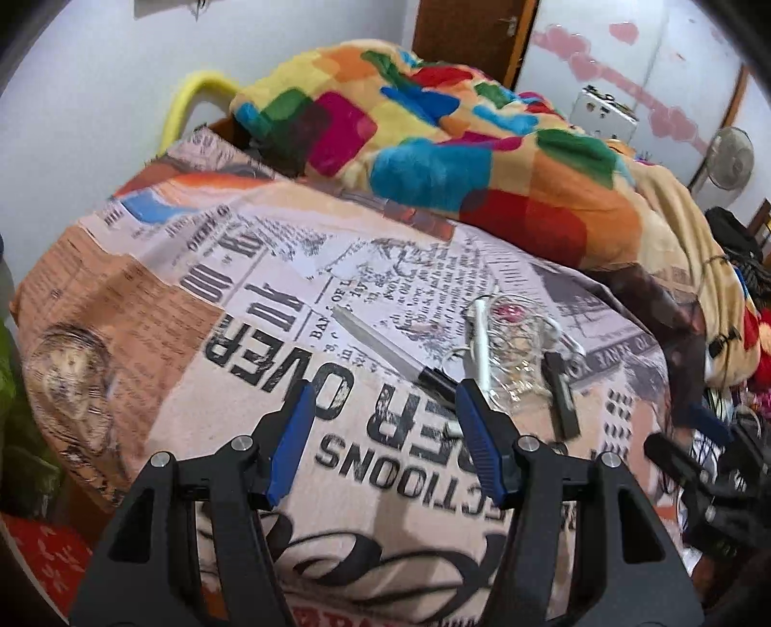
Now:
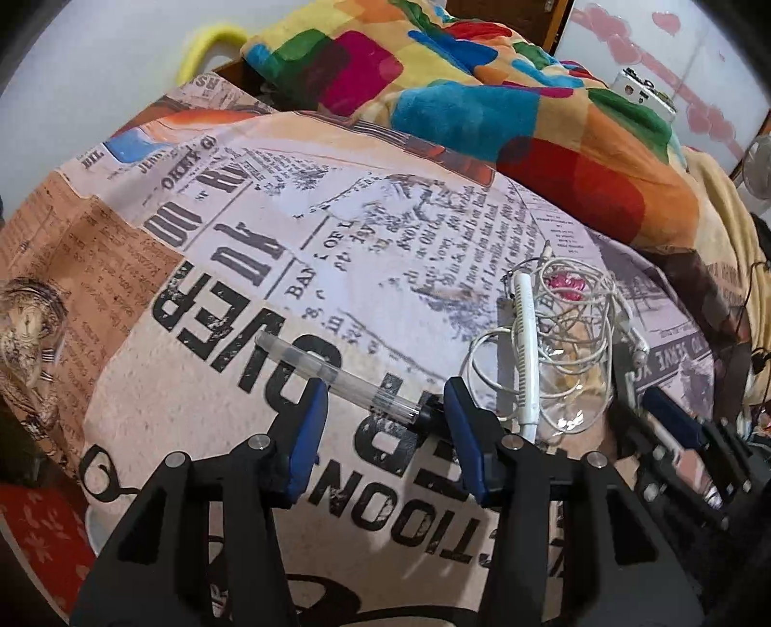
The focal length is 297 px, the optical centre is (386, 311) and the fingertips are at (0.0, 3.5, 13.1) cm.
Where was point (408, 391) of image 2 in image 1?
[399, 395]
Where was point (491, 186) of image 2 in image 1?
[452, 240]
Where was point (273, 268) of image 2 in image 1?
[297, 318]
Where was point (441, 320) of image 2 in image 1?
[417, 347]
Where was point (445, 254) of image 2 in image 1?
[417, 300]
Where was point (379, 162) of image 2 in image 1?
[365, 228]
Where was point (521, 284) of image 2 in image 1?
[475, 314]
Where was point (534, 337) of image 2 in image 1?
[485, 351]
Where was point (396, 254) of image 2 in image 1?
[383, 303]
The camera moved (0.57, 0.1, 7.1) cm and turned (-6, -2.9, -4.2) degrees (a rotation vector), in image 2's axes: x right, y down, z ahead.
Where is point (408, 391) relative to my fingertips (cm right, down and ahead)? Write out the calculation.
Same point in image 1: (399, 395)
Lens distortion: small
Without the rotation = (399, 395) rotated by (6, 2.9, 4.2) degrees = (409, 364)
Disparity in y = 364 - 391 = -27 px
Pixels from centre = 364 - 311 = 53 px
Depth = (focal length · move down - pixels from centre · move ahead) / disparity = (297 · 0.1 - 53 · 7.1) / (-27) = (29.7 - 376.3) / (-27) = -346.6 / (-27) = 12.8 cm
Right of the camera ≈ 1.0 cm
Down from the camera ≈ 3.6 cm
From the fingertips = (right, down, depth) - fingertips = (1.0, 3.6, 12.8) - (0.0, 3.5, 13.1) = (1.0, 0.1, -0.3) cm
Is that point where the fingertips would close? yes
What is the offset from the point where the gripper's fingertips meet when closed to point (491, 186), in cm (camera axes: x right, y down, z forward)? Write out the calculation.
Same point in image 1: (452, 240)
Lens distortion: too large to triangulate
Depth by eye ≈ 20.2 cm
Right of the camera ≈ 8.1 cm
Down from the camera ≈ -9.5 cm
From the fingertips = (right, down, depth) - fingertips = (8.1, -9.5, 20.2) - (0.0, 3.5, 13.1) = (8.1, -13.0, 7.1) cm
Is that point where the fingertips would close? no
